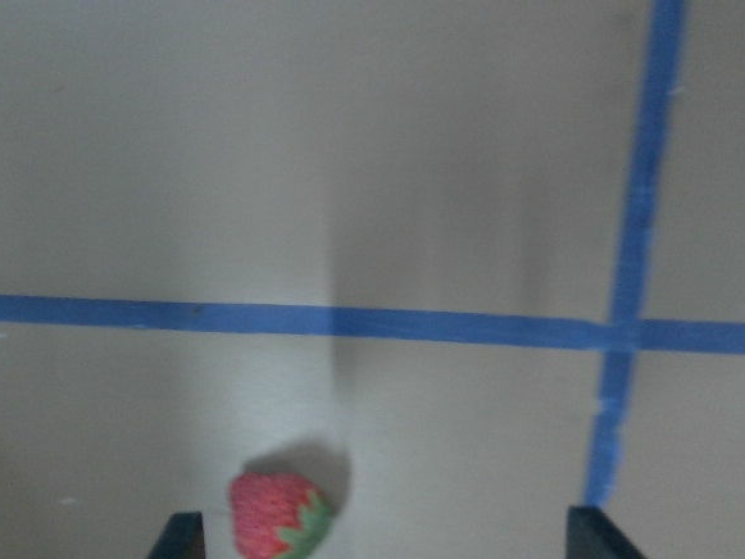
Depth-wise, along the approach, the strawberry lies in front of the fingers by 24 millimetres.
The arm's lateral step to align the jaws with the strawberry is 30 millimetres left.
